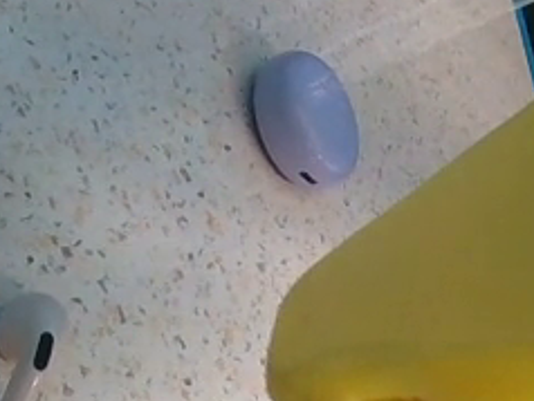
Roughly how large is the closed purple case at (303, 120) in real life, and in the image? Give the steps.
Physical size ≈ 4.7 cm
Endpoints: (282, 55), (325, 185)
Size in the image = √((325 - 282)² + (185 - 55)²) = 137 px
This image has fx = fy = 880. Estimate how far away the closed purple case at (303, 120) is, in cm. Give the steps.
Distance = focal length × physical size / size in the image = 880 × 4.7 / 137 = 30.2 cm
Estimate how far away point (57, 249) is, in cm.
20.0
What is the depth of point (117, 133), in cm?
23.2
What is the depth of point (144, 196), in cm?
23.4
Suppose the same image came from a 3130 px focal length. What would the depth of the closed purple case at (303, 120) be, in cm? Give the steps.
Distance = focal length × physical size / size in the image = 3130 × 4.7 / 137 = 107.4 cm
